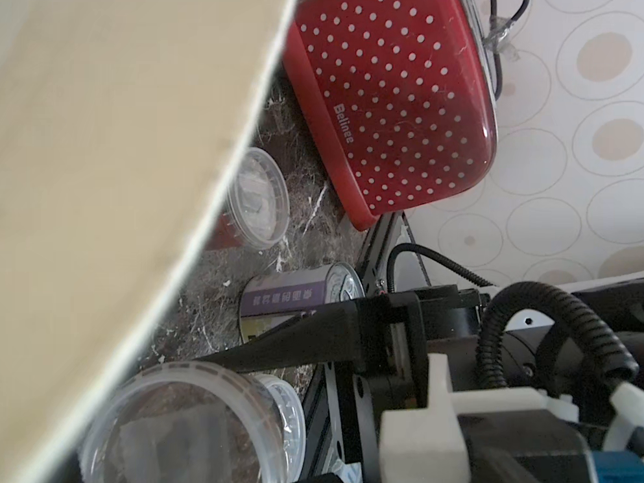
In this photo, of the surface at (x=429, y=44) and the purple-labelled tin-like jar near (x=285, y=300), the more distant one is the surface at (x=429, y=44).
